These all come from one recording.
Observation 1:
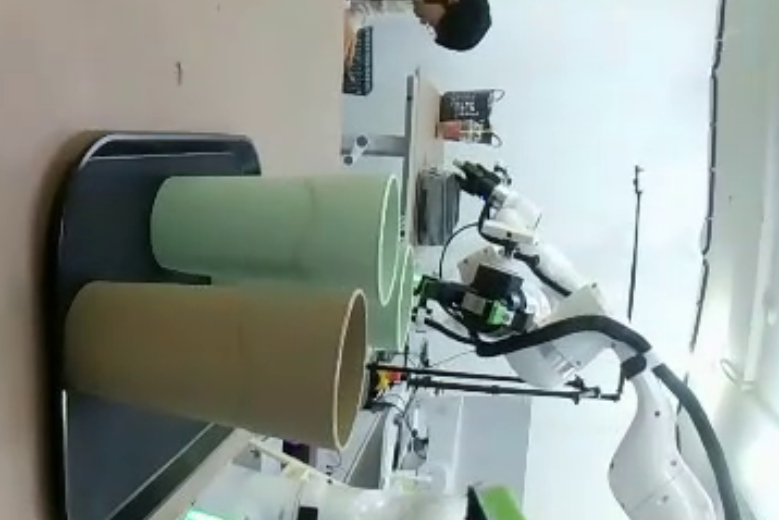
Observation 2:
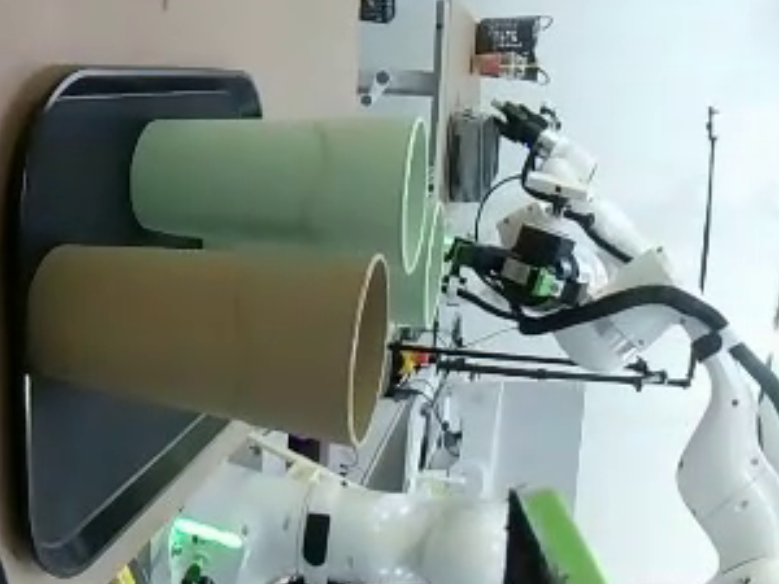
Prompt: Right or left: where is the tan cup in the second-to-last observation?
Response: Left.

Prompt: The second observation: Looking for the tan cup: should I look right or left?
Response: Left.

